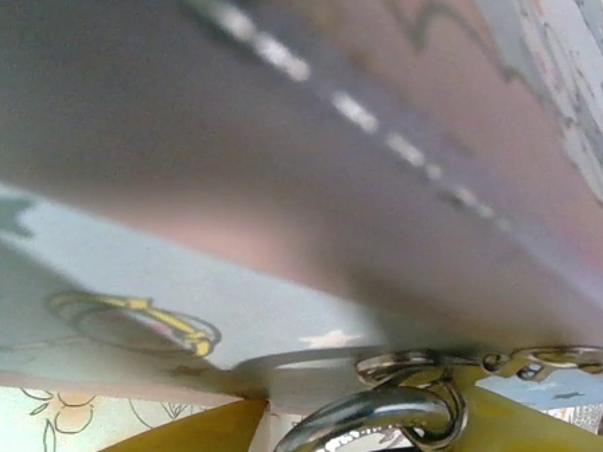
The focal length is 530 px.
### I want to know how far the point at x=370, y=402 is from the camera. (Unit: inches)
Close to 2.6 inches.

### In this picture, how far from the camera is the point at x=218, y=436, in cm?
Close to 7.6 centimeters.

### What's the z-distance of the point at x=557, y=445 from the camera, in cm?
Close to 6.7 centimeters.

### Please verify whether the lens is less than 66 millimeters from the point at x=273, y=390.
no

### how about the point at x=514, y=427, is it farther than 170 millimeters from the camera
no

